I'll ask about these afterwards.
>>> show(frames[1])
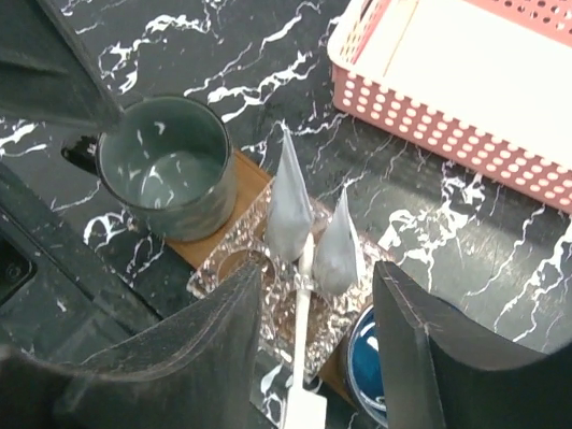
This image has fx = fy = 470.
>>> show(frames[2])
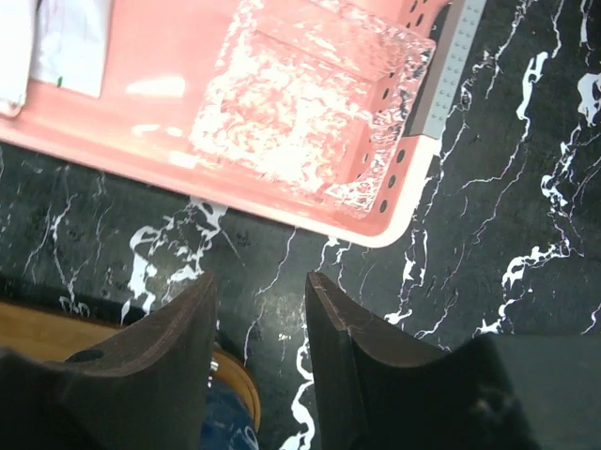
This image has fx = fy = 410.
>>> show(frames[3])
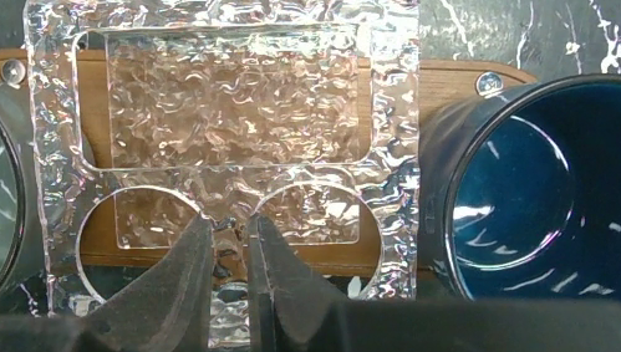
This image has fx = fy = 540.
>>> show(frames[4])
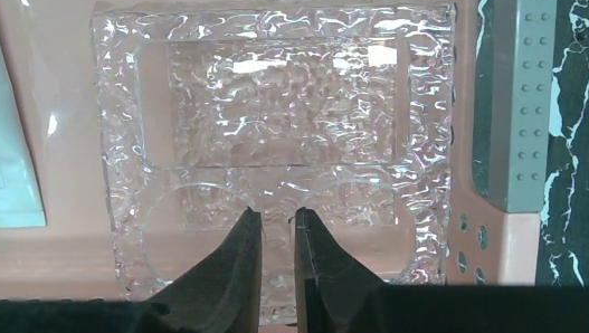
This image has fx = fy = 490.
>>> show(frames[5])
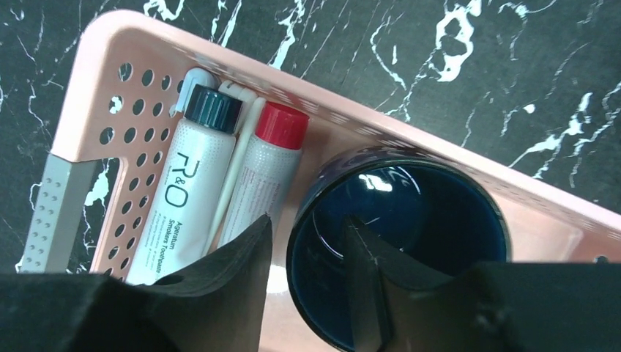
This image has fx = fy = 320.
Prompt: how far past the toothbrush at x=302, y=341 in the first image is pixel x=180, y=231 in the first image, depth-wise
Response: Around 7.1 centimeters deeper.

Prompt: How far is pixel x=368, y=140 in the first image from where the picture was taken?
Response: Around 45.4 centimeters.

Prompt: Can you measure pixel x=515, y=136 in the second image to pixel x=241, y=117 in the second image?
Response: About 21.1 centimeters apart.

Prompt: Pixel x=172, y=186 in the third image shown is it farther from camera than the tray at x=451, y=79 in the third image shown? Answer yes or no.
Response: no

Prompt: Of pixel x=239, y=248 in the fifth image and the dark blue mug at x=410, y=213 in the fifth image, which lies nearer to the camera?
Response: Pixel x=239, y=248 in the fifth image is nearer the lens.

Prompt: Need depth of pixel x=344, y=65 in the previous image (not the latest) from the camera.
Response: Approximately 13.6 centimeters.

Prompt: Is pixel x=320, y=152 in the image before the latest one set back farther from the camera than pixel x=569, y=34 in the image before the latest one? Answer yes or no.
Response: no

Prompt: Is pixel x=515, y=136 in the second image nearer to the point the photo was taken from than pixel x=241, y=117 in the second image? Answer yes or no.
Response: no

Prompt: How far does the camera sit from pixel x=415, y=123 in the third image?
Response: 14.3 centimeters from the camera.

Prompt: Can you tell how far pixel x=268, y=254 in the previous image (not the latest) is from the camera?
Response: 15.3 centimeters from the camera.

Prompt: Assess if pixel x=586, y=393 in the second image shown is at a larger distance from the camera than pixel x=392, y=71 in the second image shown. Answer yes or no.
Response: no

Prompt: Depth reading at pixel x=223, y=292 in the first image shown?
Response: Pixel x=223, y=292 in the first image shown sits about 11.5 centimeters away.

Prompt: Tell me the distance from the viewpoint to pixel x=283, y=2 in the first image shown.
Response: Roughly 50.5 centimeters from the viewpoint.

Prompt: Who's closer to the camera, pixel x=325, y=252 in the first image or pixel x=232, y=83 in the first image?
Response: Pixel x=325, y=252 in the first image is nearer the lens.

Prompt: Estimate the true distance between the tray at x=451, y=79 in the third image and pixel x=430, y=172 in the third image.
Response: About 8.2 centimeters.

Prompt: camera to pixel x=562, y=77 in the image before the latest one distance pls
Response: Approximately 21.7 centimeters.

